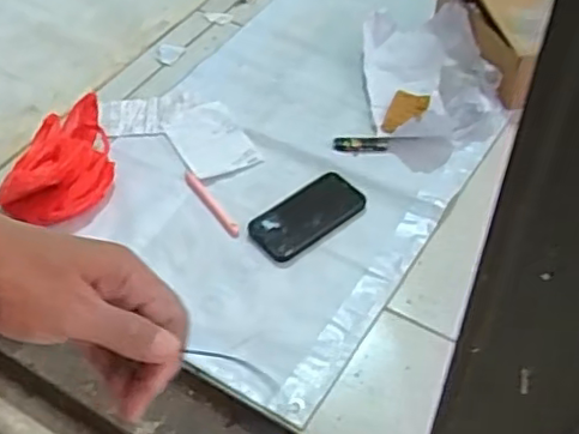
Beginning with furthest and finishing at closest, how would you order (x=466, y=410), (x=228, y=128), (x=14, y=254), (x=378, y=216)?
(x=228, y=128), (x=378, y=216), (x=466, y=410), (x=14, y=254)

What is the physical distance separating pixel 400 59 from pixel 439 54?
0.06 metres

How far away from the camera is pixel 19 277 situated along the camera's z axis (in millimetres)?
363

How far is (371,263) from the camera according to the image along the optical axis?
94.1 centimetres

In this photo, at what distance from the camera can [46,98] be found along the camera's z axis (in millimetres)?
1176

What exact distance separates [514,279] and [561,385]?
0.262 feet

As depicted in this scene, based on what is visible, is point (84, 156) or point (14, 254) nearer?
point (14, 254)

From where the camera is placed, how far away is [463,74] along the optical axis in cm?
111.9

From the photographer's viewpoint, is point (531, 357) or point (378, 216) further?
point (378, 216)

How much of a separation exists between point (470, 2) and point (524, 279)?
3.075 ft

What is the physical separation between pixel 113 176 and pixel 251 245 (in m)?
0.23

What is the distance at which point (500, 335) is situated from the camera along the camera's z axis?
38.9 cm

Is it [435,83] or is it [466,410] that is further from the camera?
[435,83]

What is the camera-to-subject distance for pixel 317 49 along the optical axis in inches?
48.35

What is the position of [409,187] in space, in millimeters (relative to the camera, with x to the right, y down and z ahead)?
(168, -41, 1020)

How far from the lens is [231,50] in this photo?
48.97 inches

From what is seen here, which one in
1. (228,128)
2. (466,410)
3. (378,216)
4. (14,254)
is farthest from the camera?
(228,128)

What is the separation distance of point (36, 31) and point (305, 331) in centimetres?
79.9

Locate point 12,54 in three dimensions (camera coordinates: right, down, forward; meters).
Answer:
(-0.474, -0.278, 1.267)

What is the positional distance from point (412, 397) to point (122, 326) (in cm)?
51.9

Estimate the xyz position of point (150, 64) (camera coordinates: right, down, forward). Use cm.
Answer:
(-23.3, -25.6, 123.4)

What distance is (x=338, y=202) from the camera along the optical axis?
100.5cm

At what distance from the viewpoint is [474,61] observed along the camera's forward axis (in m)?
1.11
